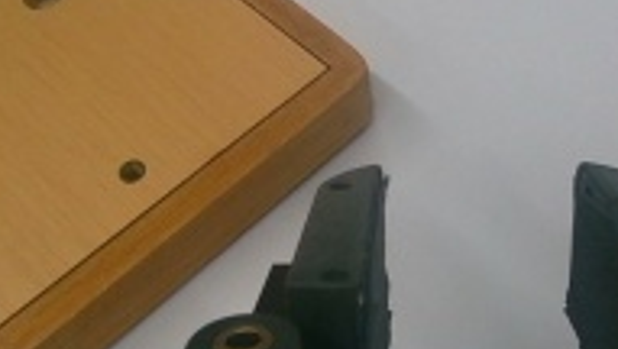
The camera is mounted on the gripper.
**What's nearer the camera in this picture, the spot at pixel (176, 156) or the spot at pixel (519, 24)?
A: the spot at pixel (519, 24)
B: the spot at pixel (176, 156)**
B

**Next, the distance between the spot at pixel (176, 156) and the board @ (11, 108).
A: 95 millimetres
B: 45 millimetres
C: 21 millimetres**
B

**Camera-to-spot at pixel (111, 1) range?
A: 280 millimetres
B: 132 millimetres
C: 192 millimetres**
C

